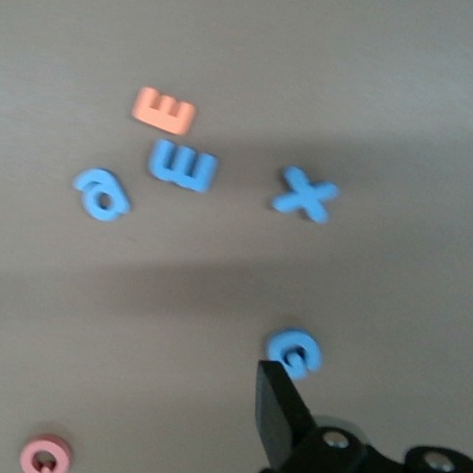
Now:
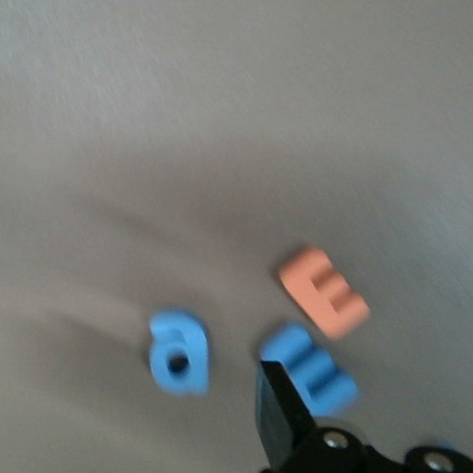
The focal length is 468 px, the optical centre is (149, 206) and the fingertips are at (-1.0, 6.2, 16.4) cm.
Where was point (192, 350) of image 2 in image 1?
[108, 188]
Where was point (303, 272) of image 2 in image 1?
[143, 103]
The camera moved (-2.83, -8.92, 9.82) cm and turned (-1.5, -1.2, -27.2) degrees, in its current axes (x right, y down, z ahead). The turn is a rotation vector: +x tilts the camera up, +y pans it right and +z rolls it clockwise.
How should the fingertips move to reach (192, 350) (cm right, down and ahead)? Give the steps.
Same point in image 1: (108, 188)
Lens distortion: small
Without the rotation = (108, 188) rotated by (1.5, 1.2, 27.2) degrees = (133, 162)
Shift in y = 162 - 350 = -188 px
Pixels from centre = 162 - 206 = -44 px
Depth = (focal length * move down - pixels from centre * move ahead) / shift = (468 * (-8.92) - (-44) * 9.82) / (-188) = (-4174.56 - (-432.08)) / (-188) = -3742.48 / (-188) = 19.9 cm
Right of the camera = (x - centre x) * depth / focal length = (192 - 149) * 19.9 / 468 = 1.8 cm
Down from the camera = (y - centre y) * depth / focal length = (350 - 206) * 19.9 / 468 = 6.1 cm
From the fingertips = (right, down, depth) - fingertips = (1.8, 6.1, 19.9) - (-1.0, 6.2, 16.4) = (2.8, -0.1, 3.5) cm
Would the fingertips close on that exact spot? no
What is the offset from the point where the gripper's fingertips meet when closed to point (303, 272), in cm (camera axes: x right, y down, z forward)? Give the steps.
Same point in image 1: (143, 103)
Lens distortion: small
Without the rotation = (143, 103) rotated by (1.5, 1.2, 27.2) degrees = (203, 101)
Shift in y = 101 - 272 = -171 px
Pixels from centre = 101 - 206 = -105 px
Depth = (focal length * move down - pixels from centre * move ahead) / shift = (468 * (-8.92) - (-105) * 9.82) / (-171) = (-4174.56 - (-1031.1)) / (-171) = -3143.46 / (-171) = 18.4 cm
Right of the camera = (x - centre x) * depth / focal length = (303 - 149) * 18.4 / 468 = 6.1 cm
Down from the camera = (y - centre y) * depth / focal length = (272 - 206) * 18.4 / 468 = 2.6 cm
From the fingertips = (right, down, depth) - fingertips = (6.1, 2.6, 18.4) - (-1.0, 6.2, 16.4) = (7.1, -3.6, 2.0) cm
Would the fingertips close on that exact spot? no
